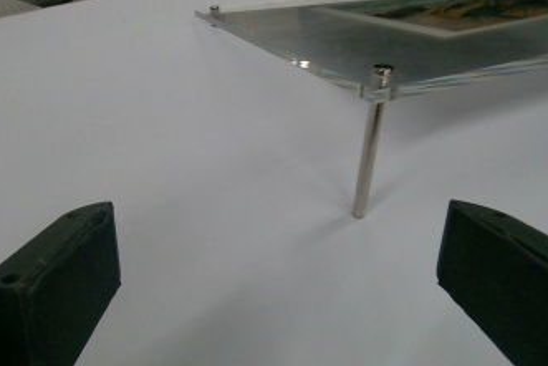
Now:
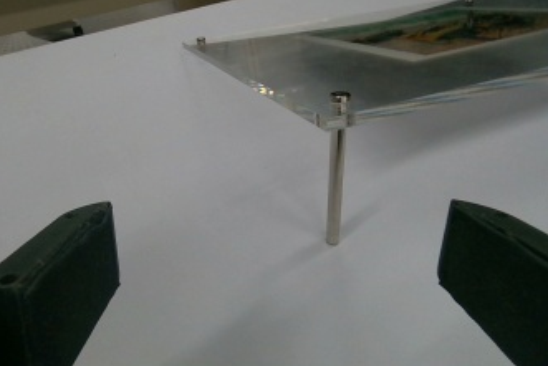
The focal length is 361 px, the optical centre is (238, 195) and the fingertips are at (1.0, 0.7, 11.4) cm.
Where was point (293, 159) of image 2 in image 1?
[318, 133]
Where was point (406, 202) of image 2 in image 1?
[429, 179]
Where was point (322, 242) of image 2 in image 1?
[347, 215]
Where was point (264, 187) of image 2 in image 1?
[289, 160]
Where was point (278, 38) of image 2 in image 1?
[297, 10]
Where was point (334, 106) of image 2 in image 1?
[377, 78]
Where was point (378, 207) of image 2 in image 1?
[402, 183]
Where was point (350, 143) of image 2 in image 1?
[387, 117]
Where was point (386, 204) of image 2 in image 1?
[410, 180]
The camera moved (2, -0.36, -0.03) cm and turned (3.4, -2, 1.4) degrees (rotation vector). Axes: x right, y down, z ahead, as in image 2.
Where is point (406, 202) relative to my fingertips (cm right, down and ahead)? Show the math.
Same point in image 1: (429, 179)
Lens distortion: small
Corrected for the turn = (429, 179) rotated by (-3.4, 2, -1.4) degrees = (445, 195)
Parallax in x = 445 - 406 = 39 px
Pixels from centre = 445 - 238 = 207 px
Depth = (focal length * move right - pixels from centre * move ahead) / parallax = (361 * 2 - 207 * (-0.03)) / 39 = (722 - (-6.21)) / 39 = 728.21 / 39 = 18.7 cm
Right of the camera = (x - centre x) * depth / focal length = (406 - 238) * 18.7 / 361 = 8.7 cm
Down from the camera = (y - centre y) * depth / focal length = (202 - 195) * 18.7 / 361 = 0.4 cm
Offset = (right, down, depth) - fingertips = (8.7, 0.4, 18.7) - (1.0, 0.7, 11.4) = (7.7, -0.3, 7.3) cm
Is that point where the fingertips would close? no
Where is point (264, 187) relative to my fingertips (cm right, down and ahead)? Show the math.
Same point in image 1: (289, 160)
Lens distortion: small
Corrected for the turn = (289, 160) rotated by (-3.4, 2, -1.4) degrees = (301, 180)
Parallax in x = 301 - 264 = 37 px
Pixels from centre = 301 - 238 = 63 px
Depth = (focal length * move right - pixels from centre * move ahead) / parallax = (361 * 2 - 63 * (-0.03)) / 37 = (722 - (-1.89)) / 37 = 723.89 / 37 = 19.6 cm
Right of the camera = (x - centre x) * depth / focal length = (264 - 238) * 19.6 / 361 = 1.4 cm
Down from the camera = (y - centre y) * depth / focal length = (187 - 195) * 19.6 / 361 = -0.4 cm
Offset = (right, down, depth) - fingertips = (1.4, -0.4, 19.6) - (1.0, 0.7, 11.4) = (0.4, -1.1, 8.2) cm
Is that point where the fingertips would close? no
